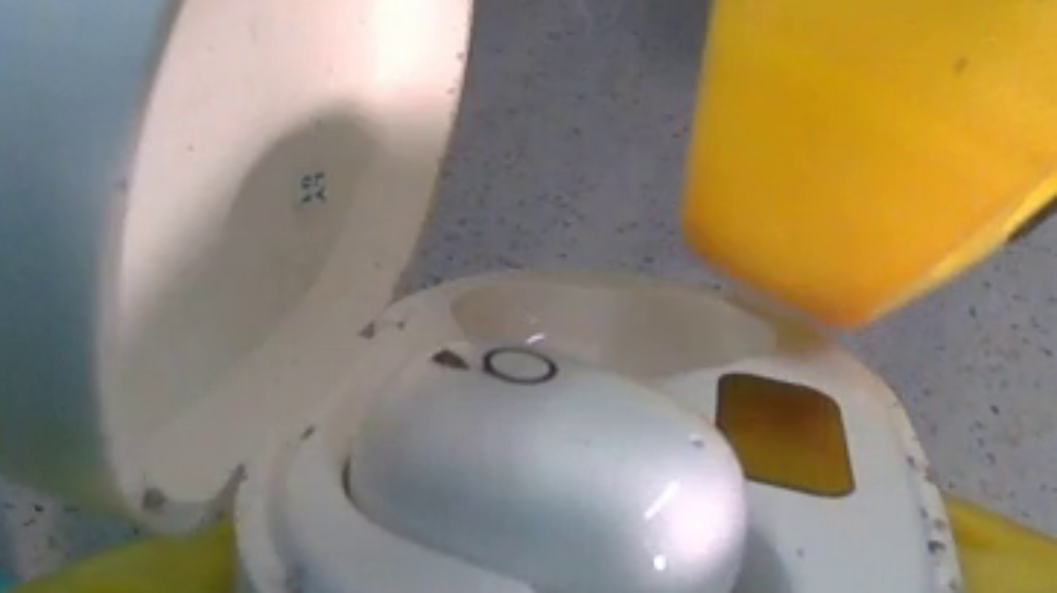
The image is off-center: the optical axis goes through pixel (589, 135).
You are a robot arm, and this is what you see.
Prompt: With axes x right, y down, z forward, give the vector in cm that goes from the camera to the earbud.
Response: (-0.1, 1.6, 5.3)

